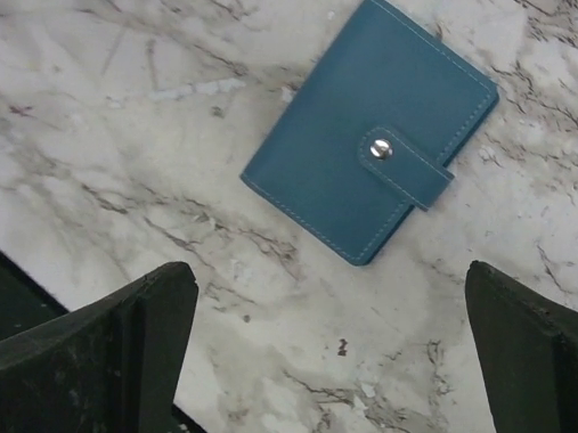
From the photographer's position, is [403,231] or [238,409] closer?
[403,231]

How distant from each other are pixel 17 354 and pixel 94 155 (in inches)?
8.41

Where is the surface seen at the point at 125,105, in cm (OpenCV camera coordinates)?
(-8.6, -5.9, 27.2)

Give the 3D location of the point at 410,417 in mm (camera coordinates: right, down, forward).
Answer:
(64, 105, 253)

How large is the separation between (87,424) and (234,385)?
19.3 cm

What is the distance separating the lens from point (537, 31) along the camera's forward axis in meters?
0.210

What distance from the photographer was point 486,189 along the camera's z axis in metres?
0.226

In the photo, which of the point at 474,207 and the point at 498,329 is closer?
the point at 498,329

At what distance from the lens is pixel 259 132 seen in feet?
0.832

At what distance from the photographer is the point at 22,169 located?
0.972 ft

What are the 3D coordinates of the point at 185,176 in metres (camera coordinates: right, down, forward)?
(-0.054, -0.021, 0.269)

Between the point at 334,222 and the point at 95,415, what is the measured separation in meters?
0.152

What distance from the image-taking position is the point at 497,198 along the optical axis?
8.86 inches

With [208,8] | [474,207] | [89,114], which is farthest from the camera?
[89,114]

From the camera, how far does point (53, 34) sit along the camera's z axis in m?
0.278

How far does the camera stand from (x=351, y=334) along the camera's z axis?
0.255 meters

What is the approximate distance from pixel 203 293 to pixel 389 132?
0.440 ft

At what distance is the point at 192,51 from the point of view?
0.845ft

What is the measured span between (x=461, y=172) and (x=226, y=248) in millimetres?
127

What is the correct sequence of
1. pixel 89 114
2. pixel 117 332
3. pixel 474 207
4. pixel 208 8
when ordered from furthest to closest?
pixel 89 114 → pixel 208 8 → pixel 474 207 → pixel 117 332

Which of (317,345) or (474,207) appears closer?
(474,207)

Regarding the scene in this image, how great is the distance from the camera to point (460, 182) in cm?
22.9

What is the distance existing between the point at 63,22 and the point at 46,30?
0.45 inches
